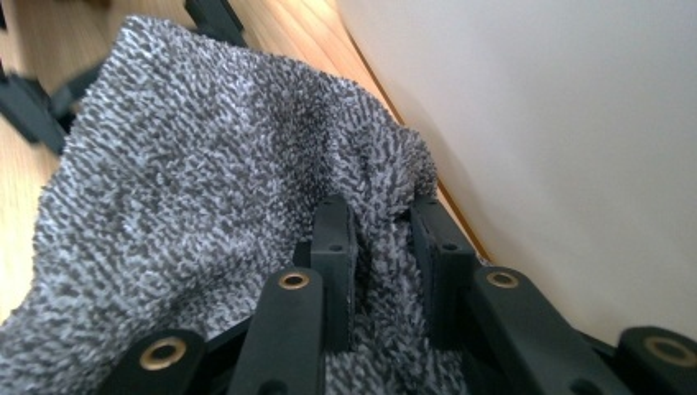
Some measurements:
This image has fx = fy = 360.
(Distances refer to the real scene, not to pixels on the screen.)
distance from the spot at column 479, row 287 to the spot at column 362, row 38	14 cm
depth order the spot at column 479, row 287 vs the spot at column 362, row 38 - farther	the spot at column 362, row 38
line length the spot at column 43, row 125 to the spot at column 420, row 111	15 cm
